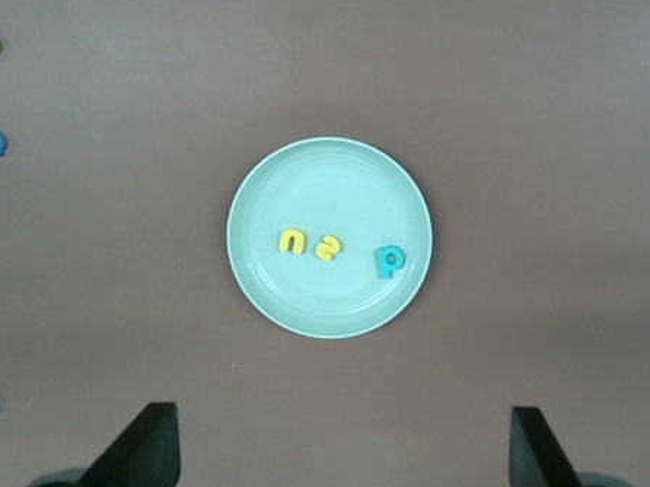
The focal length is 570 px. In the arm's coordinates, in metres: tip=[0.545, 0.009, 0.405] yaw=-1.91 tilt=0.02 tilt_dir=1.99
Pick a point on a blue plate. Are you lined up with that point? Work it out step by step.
Blue plate: pixel (343, 190)
Going straight down, the gripper lands at: (377, 222)
Gap right in the picture ≈ -0.034 m
Gap up in the picture ≈ 0.033 m
Picture right, in the arm's axes = (cos(yaw), sin(yaw)) = (cos(-1.91), sin(-1.91)) = (-0.333, -0.943)
Picture up, in the arm's axes = (-sin(yaw), cos(yaw)) = (0.943, -0.333)
Move = gap right · picture right + gap up · picture up = -0.034 · (-0.333, -0.943) + 0.033 · (0.943, -0.333) = (0.042, 0.021) m
Target = tip + move = (0.545, 0.009) + (0.042, 0.021) = (0.587, 0.030) m
Distance to move = √(0.042² + 0.021²) = 0.047 m
Lined up (within 0.02 m)? 0.047 ≥ 0.02, so no
